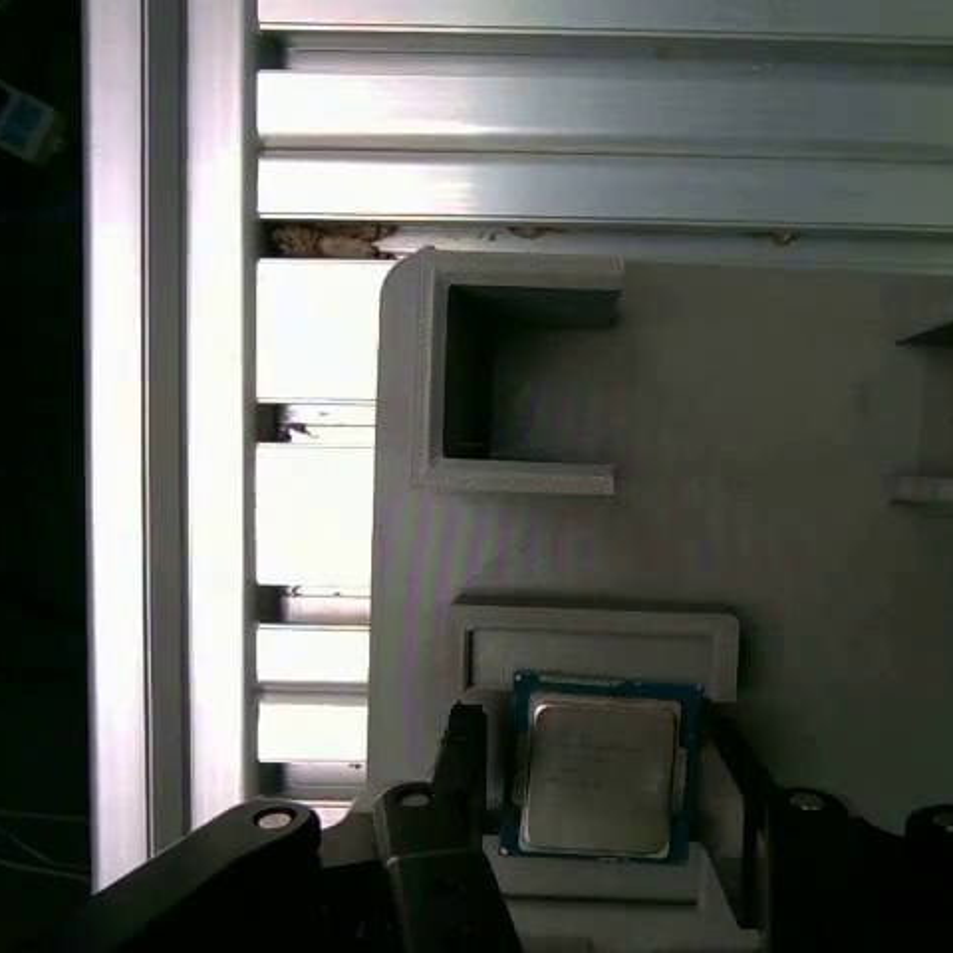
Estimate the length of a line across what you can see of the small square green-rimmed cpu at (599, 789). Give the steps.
Actual span ≈ 3.5 cm
Opposite edges: (595, 856), (607, 679)
Span in the image = √((607 - 595)² + (856 - 679)²) = 177 px
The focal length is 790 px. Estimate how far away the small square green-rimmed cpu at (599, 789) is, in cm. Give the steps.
Depth = focal length × actual span / span in the image = 790 × 3.5 / 177 = 15.6 cm
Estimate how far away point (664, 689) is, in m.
0.156
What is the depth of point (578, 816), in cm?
15.3
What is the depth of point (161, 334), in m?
0.172
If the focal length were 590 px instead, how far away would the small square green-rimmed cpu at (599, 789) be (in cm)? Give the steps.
Depth = focal length × actual span / span in the image = 590 × 3.5 / 177 = 11.7 cm
